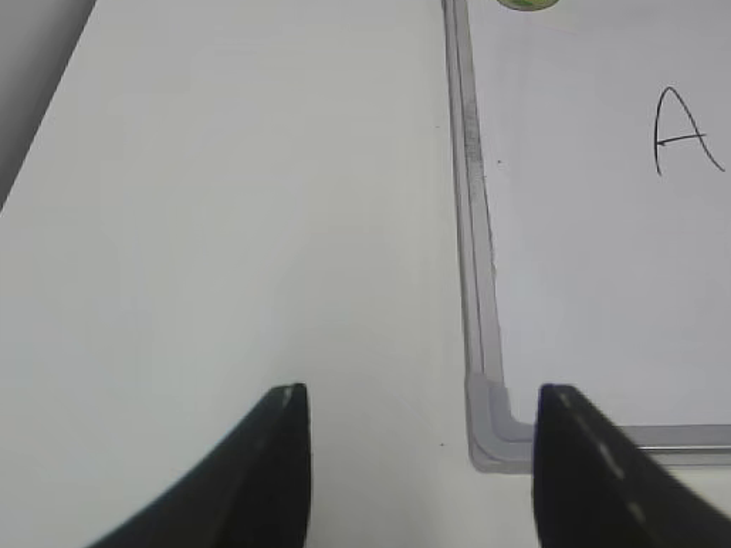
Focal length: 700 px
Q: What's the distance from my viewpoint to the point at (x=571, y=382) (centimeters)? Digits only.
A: 37.1
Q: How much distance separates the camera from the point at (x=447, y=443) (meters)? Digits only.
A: 0.363
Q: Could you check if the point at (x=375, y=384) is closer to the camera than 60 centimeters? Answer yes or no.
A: Yes.
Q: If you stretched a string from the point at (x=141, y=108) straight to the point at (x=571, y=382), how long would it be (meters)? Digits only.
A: 0.388
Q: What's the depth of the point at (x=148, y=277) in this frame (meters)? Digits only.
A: 0.450
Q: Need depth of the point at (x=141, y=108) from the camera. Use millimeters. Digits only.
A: 554
